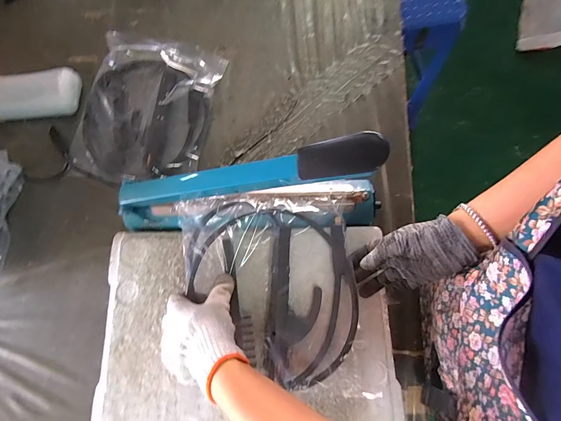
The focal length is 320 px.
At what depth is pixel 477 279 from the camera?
30.8 cm

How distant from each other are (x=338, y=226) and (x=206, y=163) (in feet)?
0.868

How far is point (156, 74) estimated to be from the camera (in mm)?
598

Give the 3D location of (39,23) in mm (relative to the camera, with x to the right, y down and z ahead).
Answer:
(-525, -407, 668)

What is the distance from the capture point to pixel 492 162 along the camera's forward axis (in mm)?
1349

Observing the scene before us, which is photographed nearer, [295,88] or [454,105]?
[295,88]

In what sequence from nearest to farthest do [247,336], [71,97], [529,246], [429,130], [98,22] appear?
[529,246] → [247,336] → [71,97] → [98,22] → [429,130]

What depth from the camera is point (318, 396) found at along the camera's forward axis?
42.3cm

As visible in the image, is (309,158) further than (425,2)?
No

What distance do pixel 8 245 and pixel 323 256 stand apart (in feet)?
1.737

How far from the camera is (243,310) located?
17.67 inches

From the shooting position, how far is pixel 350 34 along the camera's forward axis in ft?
2.118

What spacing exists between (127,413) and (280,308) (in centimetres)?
24.4

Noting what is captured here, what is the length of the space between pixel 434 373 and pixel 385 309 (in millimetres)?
101

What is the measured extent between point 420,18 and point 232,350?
1.023 meters

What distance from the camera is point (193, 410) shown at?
1.374ft

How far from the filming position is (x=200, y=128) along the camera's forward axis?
0.580 meters

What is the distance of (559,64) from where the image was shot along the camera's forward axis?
1.400 m

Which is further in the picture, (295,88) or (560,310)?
(295,88)

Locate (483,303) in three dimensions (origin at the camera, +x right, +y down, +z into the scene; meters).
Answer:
(0.186, 0.086, 0.301)

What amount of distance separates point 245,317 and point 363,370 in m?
0.170

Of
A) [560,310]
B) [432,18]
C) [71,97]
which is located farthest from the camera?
[432,18]

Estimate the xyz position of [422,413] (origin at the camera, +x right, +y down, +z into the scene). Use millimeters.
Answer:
(205, 294, 473)
